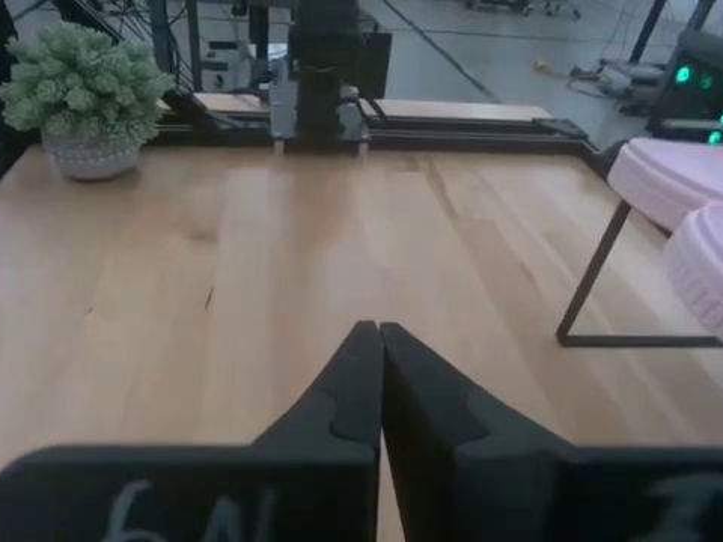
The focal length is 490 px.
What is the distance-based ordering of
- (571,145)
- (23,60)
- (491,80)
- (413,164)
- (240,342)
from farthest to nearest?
(491,80) > (571,145) > (413,164) > (23,60) > (240,342)

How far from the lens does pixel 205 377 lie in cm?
32.8

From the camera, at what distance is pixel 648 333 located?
417 mm

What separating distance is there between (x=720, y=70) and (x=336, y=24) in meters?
3.288

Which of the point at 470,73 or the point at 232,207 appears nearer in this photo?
the point at 232,207

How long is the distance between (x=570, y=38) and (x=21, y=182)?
17.260ft

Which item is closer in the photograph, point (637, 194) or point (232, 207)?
point (637, 194)

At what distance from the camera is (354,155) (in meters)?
0.626

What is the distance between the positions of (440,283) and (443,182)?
0.195m

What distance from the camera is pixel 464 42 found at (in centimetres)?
461.1

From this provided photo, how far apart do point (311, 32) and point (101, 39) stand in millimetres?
215

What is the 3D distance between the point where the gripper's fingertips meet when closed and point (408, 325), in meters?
0.283

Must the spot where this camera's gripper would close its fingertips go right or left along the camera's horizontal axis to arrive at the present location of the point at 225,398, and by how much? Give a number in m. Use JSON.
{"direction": "left", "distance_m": 0.094}

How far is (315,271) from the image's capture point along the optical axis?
1.412 ft

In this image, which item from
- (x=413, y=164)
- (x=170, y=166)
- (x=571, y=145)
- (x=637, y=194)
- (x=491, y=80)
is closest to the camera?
(x=637, y=194)

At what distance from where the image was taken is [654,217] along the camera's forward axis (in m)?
0.241

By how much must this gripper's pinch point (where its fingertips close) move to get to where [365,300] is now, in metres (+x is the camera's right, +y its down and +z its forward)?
(-0.002, 0.006, 0.299)

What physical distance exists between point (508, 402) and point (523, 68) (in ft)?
14.647

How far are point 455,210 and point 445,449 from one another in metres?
0.498

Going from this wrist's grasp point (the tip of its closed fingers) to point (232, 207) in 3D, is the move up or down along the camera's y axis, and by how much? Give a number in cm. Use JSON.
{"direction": "up", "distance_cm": 8.4}

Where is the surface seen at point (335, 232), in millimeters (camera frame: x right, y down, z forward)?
(-27, -38, 484)

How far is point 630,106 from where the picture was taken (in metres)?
3.704

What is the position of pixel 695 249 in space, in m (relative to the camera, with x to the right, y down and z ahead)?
(0.126, -0.008, 0.191)

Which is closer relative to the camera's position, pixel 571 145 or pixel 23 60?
pixel 23 60

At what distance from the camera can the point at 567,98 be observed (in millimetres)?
3673

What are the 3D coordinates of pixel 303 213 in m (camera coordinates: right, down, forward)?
(-0.061, -0.060, 0.505)

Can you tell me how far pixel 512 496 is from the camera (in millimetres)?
47
